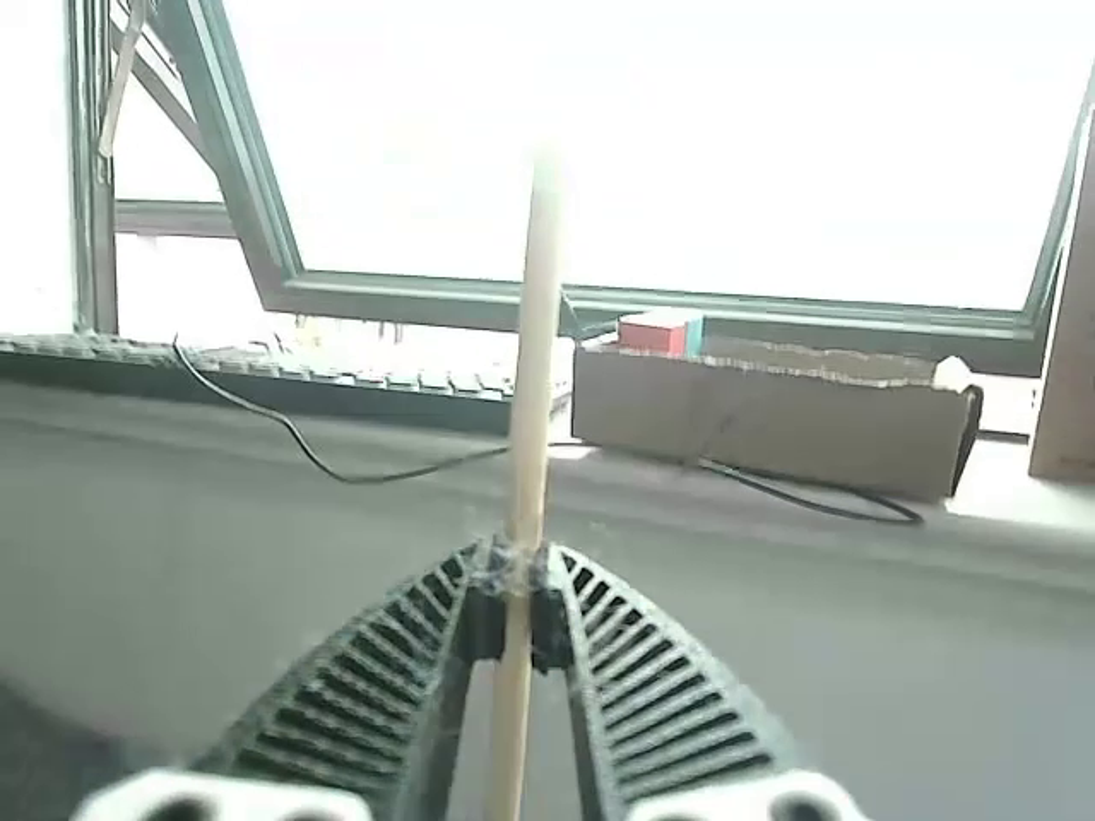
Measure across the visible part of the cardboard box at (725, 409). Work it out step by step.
True size ~ 18.2 cm
Opposite edges: (573, 396), (975, 432)
Size in pixels = sqrt((975 - 573)**2 + (432 - 396)**2) = 404 px
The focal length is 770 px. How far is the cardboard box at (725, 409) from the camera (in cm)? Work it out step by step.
Depth = focal length * true size / size in pixels = 770 * 18.2 / 404 = 34.7 cm
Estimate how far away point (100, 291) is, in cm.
71.3
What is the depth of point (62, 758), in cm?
56.3
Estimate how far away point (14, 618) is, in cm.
60.4
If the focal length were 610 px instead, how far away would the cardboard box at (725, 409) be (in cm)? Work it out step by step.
Depth = focal length * true size / size in pixels = 610 * 18.2 / 404 = 27.5 cm
